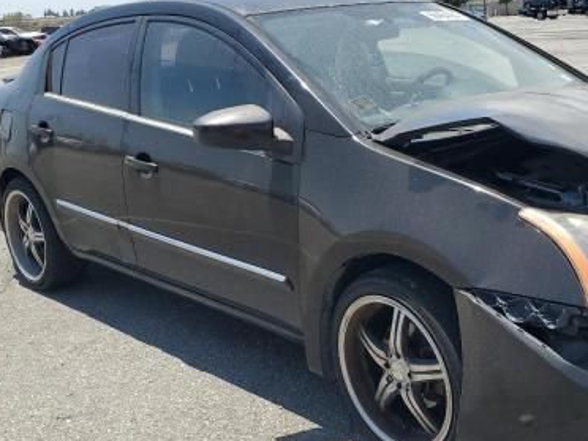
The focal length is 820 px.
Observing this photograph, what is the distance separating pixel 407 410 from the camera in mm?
3025

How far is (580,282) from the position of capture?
228 cm

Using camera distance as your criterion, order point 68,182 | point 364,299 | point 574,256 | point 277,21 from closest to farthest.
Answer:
point 574,256
point 364,299
point 277,21
point 68,182

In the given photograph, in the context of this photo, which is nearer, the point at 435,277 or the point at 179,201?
the point at 435,277

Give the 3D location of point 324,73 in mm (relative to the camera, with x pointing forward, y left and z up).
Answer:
(3300, -125, 590)

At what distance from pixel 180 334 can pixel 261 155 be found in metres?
1.42

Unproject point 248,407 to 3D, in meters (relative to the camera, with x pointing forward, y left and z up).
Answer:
(3.49, 0.19, -0.79)

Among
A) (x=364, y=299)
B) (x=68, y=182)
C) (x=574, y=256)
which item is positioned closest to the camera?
(x=574, y=256)

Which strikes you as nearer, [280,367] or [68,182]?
[280,367]

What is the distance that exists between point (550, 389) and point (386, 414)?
0.85m

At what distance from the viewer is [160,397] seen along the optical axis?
3669 millimetres

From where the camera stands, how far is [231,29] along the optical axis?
3.52 meters

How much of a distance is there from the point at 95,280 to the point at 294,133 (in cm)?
261

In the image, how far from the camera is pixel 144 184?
154 inches

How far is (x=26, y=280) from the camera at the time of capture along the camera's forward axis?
5.27 meters

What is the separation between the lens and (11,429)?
139 inches

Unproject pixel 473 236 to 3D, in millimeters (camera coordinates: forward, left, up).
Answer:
(2508, -555, -49)

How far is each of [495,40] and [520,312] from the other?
216 cm

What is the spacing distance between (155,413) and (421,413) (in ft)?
4.04

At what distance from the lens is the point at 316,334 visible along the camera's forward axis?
3137mm

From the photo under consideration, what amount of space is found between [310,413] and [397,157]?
1.19 m

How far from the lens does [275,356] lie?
394 centimetres

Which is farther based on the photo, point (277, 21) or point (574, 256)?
point (277, 21)
